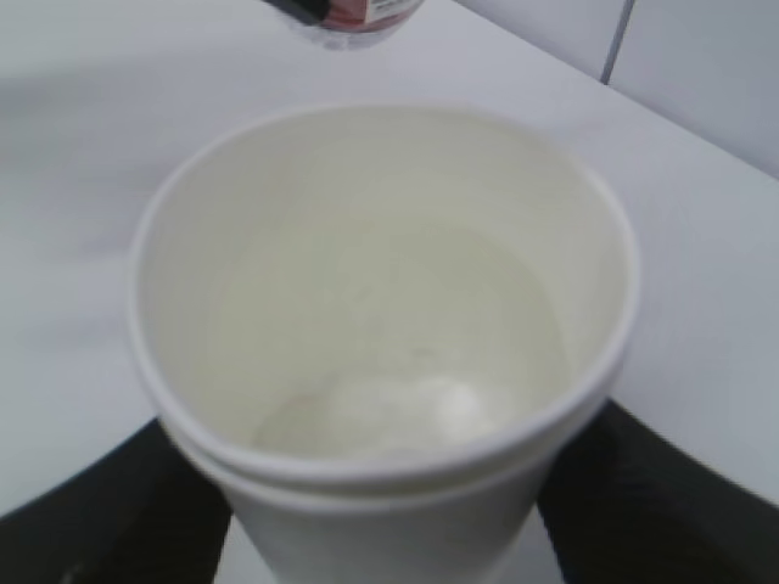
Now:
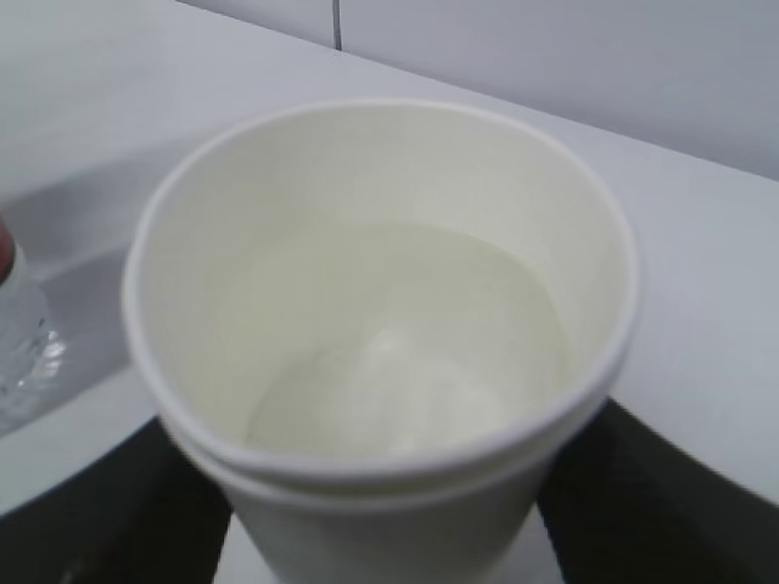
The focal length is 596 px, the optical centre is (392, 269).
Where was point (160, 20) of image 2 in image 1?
[419, 17]
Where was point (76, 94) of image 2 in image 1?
[350, 95]
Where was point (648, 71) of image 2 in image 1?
out of view
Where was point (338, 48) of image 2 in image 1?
[602, 82]
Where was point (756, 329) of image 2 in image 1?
out of view
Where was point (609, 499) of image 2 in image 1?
on the gripper
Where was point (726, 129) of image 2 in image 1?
out of view
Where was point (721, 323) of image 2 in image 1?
out of view
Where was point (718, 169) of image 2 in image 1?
out of view
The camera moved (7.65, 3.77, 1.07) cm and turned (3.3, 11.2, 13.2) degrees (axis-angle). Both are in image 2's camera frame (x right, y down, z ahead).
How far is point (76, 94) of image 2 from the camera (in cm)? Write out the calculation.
Match in image 1: (350, 95)
Lens distortion: small
With the camera's turn undone = (350, 95) rotated by (-3.3, -11.2, -13.2) degrees = (196, 153)
Parallax in x = 196 - 76 = 120 px
Pixels from centre = 196 - 392 = -196 px
Depth = (focal length * move right - pixels from centre * move ahead) / parallax = (596 * 7.65 - (-196) * 1.07) / 120 = (4559.4 - (-209.72)) / 120 = 4769.12 / 120 = 39.7 cm
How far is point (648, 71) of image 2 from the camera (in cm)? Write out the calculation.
Match in image 1: out of view, so can't triangulate
Depth by eye: about 31.8 cm
